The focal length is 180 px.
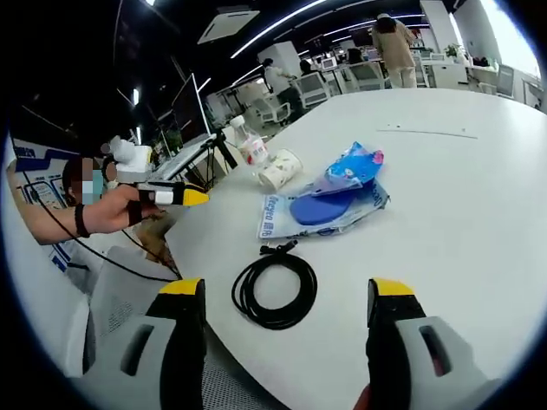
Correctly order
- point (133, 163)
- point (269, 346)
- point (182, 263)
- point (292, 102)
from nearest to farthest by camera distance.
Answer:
point (269, 346) < point (133, 163) < point (182, 263) < point (292, 102)

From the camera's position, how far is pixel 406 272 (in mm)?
152

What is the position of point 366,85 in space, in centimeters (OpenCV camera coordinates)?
(138.3, -180.4, 205.9)

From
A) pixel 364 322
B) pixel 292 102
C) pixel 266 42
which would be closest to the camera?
pixel 364 322

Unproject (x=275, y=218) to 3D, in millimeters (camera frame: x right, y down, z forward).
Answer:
(3, 24, 314)

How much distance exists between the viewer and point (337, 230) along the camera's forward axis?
239 mm

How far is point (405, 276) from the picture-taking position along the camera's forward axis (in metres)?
0.15

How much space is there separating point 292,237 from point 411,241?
17.2 centimetres

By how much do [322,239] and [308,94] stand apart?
9.738 ft

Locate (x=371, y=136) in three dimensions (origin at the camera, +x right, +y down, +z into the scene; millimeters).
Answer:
(251, -176, 399)

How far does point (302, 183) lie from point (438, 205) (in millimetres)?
266

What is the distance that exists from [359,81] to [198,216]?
296.5 centimetres

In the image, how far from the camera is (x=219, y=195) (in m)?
0.53

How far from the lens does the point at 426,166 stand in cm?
23.9

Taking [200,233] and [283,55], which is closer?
[200,233]

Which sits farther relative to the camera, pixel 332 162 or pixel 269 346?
pixel 332 162

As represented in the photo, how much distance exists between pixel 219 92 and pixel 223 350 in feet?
18.39

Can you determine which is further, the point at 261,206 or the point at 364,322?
the point at 261,206

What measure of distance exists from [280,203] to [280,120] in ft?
9.52

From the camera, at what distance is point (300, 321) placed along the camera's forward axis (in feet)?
0.57

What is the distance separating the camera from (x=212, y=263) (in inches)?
12.41

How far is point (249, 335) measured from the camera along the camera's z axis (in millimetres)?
182

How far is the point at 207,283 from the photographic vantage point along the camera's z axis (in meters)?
0.28
